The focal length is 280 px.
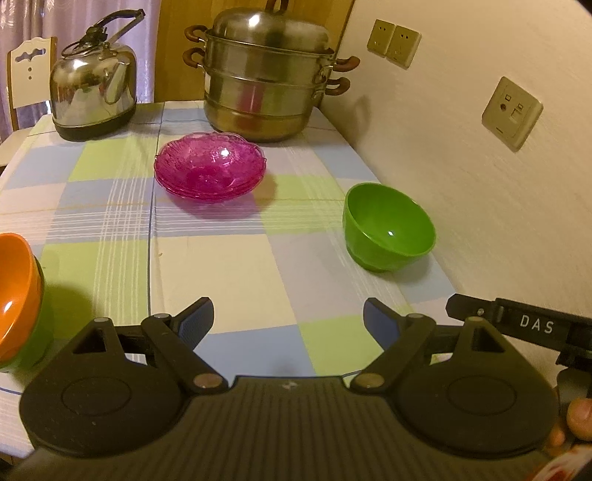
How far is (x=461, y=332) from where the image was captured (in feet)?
0.25

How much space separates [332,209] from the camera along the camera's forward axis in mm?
482

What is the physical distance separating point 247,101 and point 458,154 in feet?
1.32

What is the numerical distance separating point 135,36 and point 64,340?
2.250 feet

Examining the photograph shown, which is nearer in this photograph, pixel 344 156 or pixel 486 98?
pixel 486 98

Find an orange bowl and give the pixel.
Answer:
(17, 291)

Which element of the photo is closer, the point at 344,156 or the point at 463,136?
the point at 463,136

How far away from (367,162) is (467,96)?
31.2 cm

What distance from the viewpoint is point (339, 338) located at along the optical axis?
1.042ft

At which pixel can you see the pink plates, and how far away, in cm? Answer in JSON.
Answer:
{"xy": [211, 170], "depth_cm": 46.2}

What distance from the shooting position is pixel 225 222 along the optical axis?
40.6 centimetres

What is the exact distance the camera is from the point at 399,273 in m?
0.41

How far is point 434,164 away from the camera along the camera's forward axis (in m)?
0.45

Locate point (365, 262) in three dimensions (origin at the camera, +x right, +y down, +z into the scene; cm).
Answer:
(10.8, 3.9, 38.1)

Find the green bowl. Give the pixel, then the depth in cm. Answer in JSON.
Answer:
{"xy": [389, 229], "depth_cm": 44.4}

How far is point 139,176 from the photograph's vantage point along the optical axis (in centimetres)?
43.5

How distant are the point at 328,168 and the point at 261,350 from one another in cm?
40.6

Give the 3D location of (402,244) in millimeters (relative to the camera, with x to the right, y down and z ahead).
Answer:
(184, 15, 424)

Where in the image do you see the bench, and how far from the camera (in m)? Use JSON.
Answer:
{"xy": [229, 266], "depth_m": 0.356}

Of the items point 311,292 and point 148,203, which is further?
point 148,203

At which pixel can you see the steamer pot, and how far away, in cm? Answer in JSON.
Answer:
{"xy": [266, 74], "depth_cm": 45.6}

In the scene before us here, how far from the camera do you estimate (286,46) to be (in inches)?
16.73
